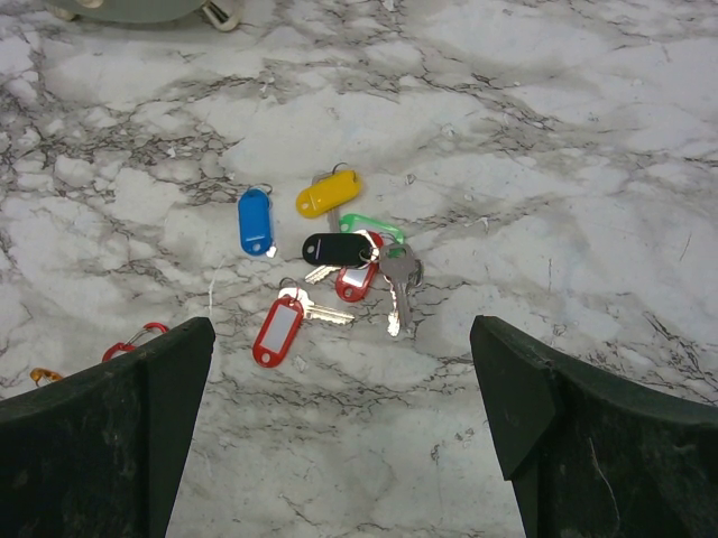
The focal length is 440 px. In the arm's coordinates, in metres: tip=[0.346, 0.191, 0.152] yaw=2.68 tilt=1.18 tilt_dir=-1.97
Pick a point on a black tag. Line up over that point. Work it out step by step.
Black tag: pixel (325, 249)
Going straight down, the gripper lands at: (379, 361)
Gap right in the image ≈ -0.033 m
Gap up in the image ≈ 0.073 m
Image right, in the arm's axes = (cos(yaw), sin(yaw)) = (cos(2.68), sin(2.68)) = (-0.895, 0.445)
Image up, in the arm's axes = (-sin(yaw), cos(yaw)) = (-0.445, -0.895)
Move = gap right · image right + gap up · image up = -0.033 · (-0.895, 0.445) + 0.073 · (-0.445, -0.895) = (-0.003, -0.080) m
Goal = tip + move = (0.346, 0.191) + (-0.003, -0.080) = (0.343, 0.111) m
Length of the move = √((-0.003)² + (-0.080)²) = 0.080 m
Lined up before moving (within 0.02 m)? 0.080 ≥ 0.02, so no
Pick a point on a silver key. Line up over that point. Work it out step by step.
Silver key: pixel (312, 311)
Going straight down, the gripper lands at: (379, 361)
Gap right in the image ≈ -0.043 m
Gap up in the image ≈ 0.033 m
Image right, in the arm's axes = (cos(yaw), sin(yaw)) = (cos(2.68), sin(2.68)) = (-0.895, 0.445)
Image up, in the arm's axes = (-sin(yaw), cos(yaw)) = (-0.445, -0.895)
Move = gap right · image right + gap up · image up = -0.043 · (-0.895, 0.445) + 0.033 · (-0.445, -0.895) = (0.024, -0.049) m
Goal = tip + move = (0.346, 0.191) + (0.024, -0.049) = (0.370, 0.142) m
Length of the move = √(0.024² + (-0.049)²) = 0.055 m
Lined up before moving (within 0.02 m)? 0.055 ≥ 0.02, so no
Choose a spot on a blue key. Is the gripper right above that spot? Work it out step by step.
Blue key: pixel (252, 206)
Going straight down, the gripper lands at: (379, 361)
Gap right in the image ≈ -0.085 m
Gap up in the image ≈ 0.108 m
Image right, in the arm's axes = (cos(yaw), sin(yaw)) = (cos(2.68), sin(2.68)) = (-0.895, 0.445)
Image up, in the arm's axes = (-sin(yaw), cos(yaw)) = (-0.445, -0.895)
Move = gap right · image right + gap up · image up = -0.085 · (-0.895, 0.445) + 0.108 · (-0.445, -0.895) = (0.028, -0.134) m
Goal = tip + move = (0.346, 0.191) + (0.028, -0.134) = (0.374, 0.057) m
Length of the move = √(0.028² + (-0.134)²) = 0.137 m
Lined up (within 0.02 m)? 0.137 ≥ 0.02, so no
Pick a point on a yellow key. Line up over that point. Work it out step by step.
Yellow key: pixel (340, 187)
Going straight down, the gripper lands at: (379, 361)
Gap right in the image ≈ -0.022 m
Gap up in the image ≈ 0.116 m
Image right, in the arm's axes = (cos(yaw), sin(yaw)) = (cos(2.68), sin(2.68)) = (-0.895, 0.445)
Image up, in the arm's axes = (-sin(yaw), cos(yaw)) = (-0.445, -0.895)
Move = gap right · image right + gap up · image up = -0.022 · (-0.895, 0.445) + 0.116 · (-0.445, -0.895) = (-0.032, -0.114) m
Goal = tip + move = (0.346, 0.191) + (-0.032, -0.114) = (0.314, 0.077) m
Length of the move = √((-0.032)² + (-0.114)²) = 0.118 m
Lined up before moving (within 0.02 m)? 0.118 ≥ 0.02, so no
